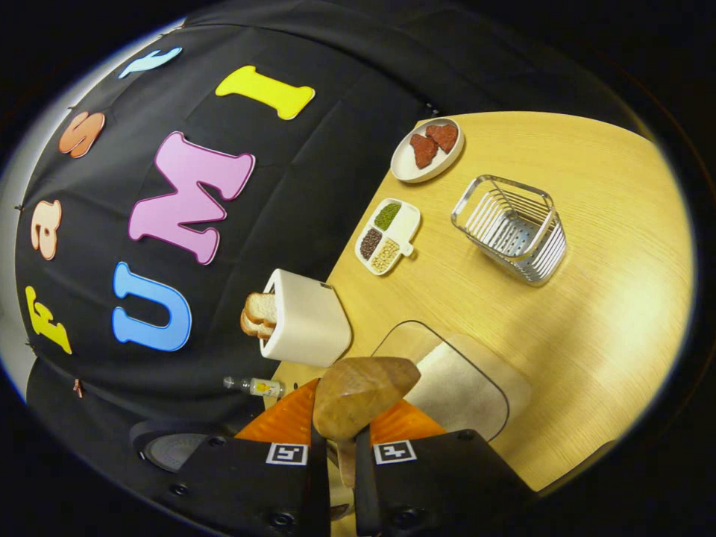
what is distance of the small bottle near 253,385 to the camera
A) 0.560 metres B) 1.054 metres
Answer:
A
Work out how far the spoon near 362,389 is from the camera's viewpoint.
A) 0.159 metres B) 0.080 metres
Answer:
B
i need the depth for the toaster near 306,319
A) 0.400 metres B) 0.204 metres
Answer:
A
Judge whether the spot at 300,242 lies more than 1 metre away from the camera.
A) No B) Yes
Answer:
A
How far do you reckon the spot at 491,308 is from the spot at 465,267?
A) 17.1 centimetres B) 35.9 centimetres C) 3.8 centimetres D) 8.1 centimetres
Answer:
D
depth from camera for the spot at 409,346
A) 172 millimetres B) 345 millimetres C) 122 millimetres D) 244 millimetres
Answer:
B
